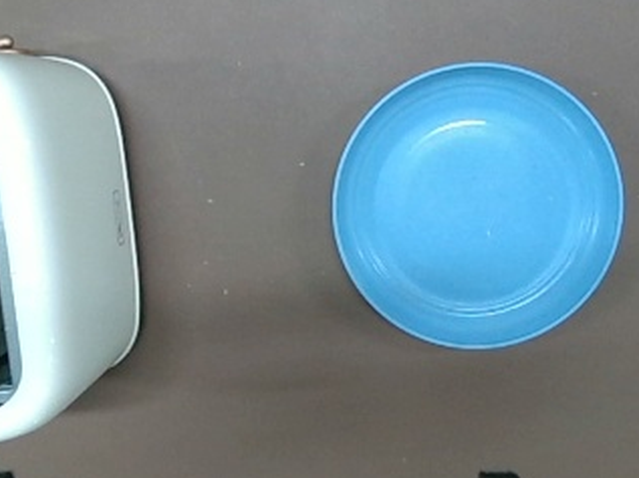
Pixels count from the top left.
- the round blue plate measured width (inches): 7.7
